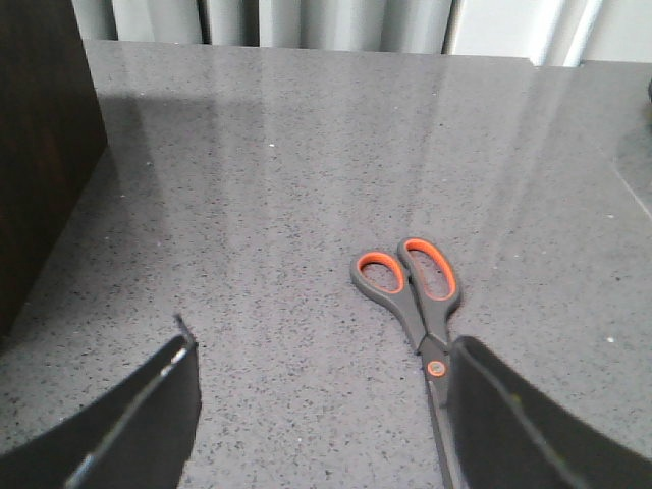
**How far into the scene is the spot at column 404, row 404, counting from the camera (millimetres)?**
301 mm

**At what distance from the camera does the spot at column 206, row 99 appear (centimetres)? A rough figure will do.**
56 cm

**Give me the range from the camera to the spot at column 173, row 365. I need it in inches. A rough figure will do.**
4 in

